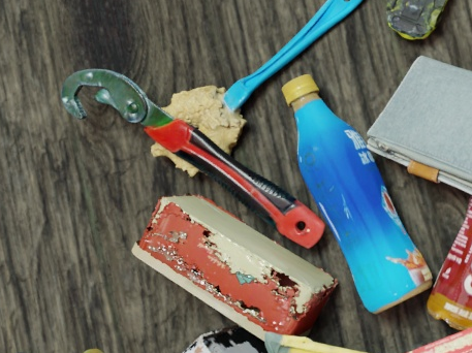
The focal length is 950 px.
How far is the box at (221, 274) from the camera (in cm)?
84.8
